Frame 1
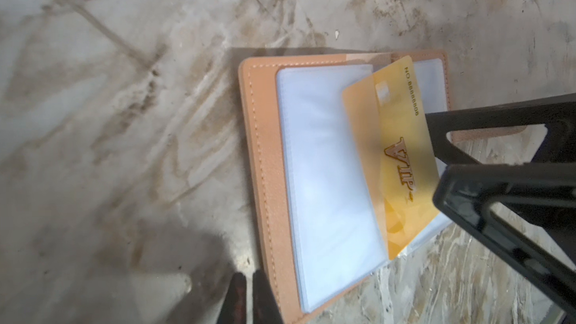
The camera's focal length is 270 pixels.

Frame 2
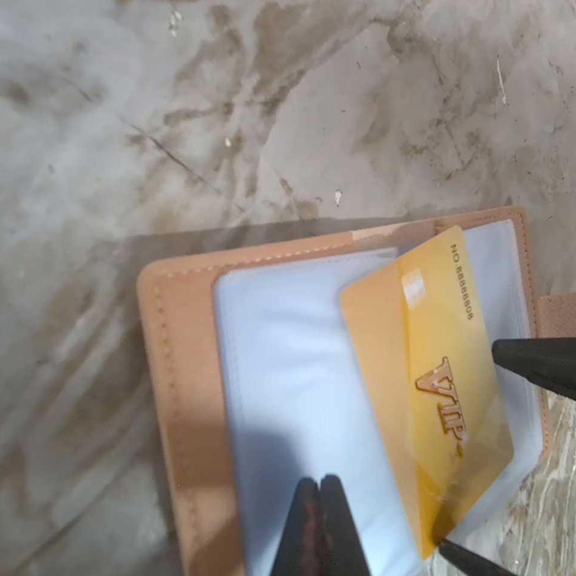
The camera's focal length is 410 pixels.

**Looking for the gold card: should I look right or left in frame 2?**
Right.

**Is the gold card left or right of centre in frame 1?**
Right.

